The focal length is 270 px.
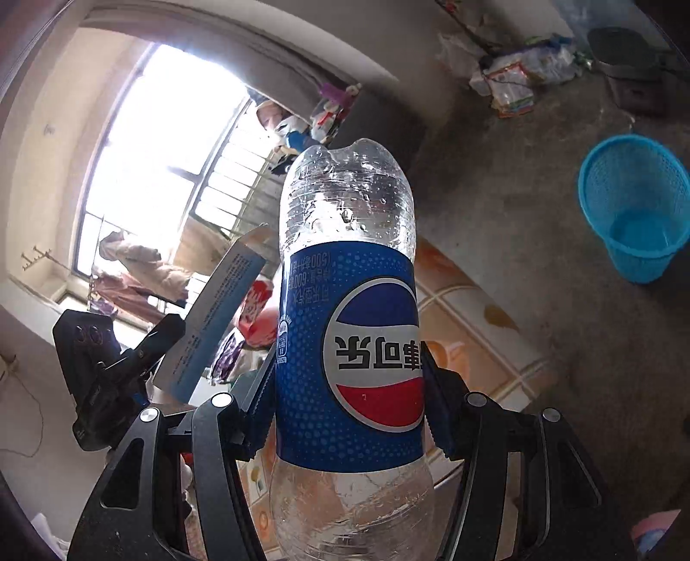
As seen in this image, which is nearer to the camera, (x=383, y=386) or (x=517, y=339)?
(x=383, y=386)

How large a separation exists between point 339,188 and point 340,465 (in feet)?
0.360

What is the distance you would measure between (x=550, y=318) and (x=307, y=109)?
1.428 meters

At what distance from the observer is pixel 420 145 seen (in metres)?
1.164

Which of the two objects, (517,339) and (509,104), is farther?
(509,104)

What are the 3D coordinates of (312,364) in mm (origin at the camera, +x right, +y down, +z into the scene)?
(-14, 28, 87)

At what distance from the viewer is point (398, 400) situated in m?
0.085

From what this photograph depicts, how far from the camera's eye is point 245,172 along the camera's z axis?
2.103 metres

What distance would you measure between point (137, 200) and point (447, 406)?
297.0 centimetres

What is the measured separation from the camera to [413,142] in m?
1.163

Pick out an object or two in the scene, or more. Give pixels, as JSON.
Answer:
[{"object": "round blue plastic mesh basket", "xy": [633, 207]}]

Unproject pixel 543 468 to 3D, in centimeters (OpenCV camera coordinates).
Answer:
(5.1, 5.0, 4.4)

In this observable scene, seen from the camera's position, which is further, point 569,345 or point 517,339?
point 569,345

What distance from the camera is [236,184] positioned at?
2.125 m

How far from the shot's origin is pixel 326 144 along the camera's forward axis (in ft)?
3.348

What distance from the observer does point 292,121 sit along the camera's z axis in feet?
4.335

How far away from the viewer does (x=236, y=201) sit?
7.186ft

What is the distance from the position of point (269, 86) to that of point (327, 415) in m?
1.497
